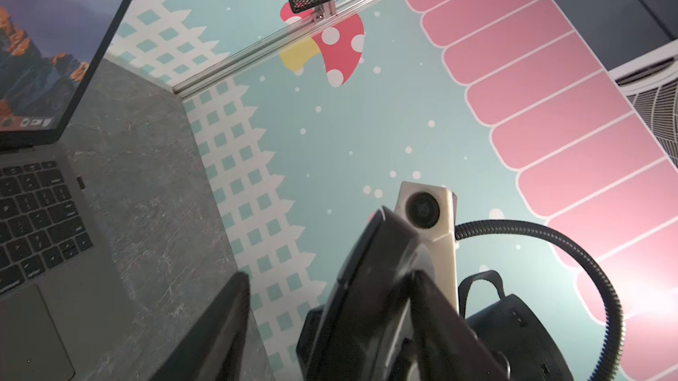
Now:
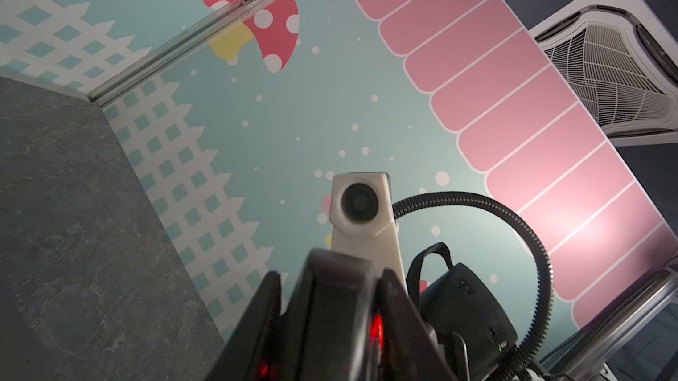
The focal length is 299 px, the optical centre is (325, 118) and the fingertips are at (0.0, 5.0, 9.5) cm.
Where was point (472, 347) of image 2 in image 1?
[518, 378]
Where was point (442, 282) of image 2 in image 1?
[491, 310]
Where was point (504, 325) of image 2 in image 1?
[559, 366]
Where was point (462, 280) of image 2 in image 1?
[515, 311]
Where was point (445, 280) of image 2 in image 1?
[495, 308]
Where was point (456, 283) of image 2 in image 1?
[507, 312]
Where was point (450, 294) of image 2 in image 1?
[500, 321]
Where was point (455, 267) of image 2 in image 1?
[507, 298]
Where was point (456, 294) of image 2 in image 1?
[506, 323]
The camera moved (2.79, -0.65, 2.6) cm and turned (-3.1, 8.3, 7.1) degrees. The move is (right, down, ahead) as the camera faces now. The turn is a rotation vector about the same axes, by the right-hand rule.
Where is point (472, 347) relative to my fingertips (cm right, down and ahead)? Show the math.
In image 1: (518, 378)
Lens distortion: small
Corrected for the turn = (518, 378) rotated by (3.1, -8.3, -7.1) degrees = (481, 312)
Disparity in y = 312 - 347 = -35 px
Pixels from centre = 312 - 118 = 194 px
Depth = (focal length × move down - pixels from centre × move ahead) / disparity = (299 × (-0.65) - 194 × 2.6) / (-35) = (-194.35 - 504.4) / (-35) = -698.75 / (-35) = 20.0 cm
Right of the camera ≈ 9.8 cm
Down from the camera ≈ 14.4 cm
Offset = (right, down, depth) - fingertips = (9.8, 14.4, 20.0) - (0.0, 5.0, 9.5) = (9.8, 9.4, 10.5) cm
Between the fingers? no
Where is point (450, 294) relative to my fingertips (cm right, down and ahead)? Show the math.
In image 1: (500, 321)
Lens distortion: small
Corrected for the turn = (500, 321) rotated by (3.1, -8.3, -7.1) degrees = (462, 267)
Disparity in y = 267 - 294 = -27 px
Pixels from centre = 267 - 118 = 149 px
Depth = (focal length × move down - pixels from centre × move ahead) / disparity = (299 × (-0.65) - 149 × 2.6) / (-27) = (-194.35 - 387.4) / (-27) = -581.75 / (-27) = 21.5 cm
Right of the camera ≈ 9.0 cm
Down from the camera ≈ 11.9 cm
Offset = (right, down, depth) - fingertips = (9.0, 11.9, 21.5) - (0.0, 5.0, 9.5) = (9.0, 6.9, 12.0) cm
Between the fingers? no
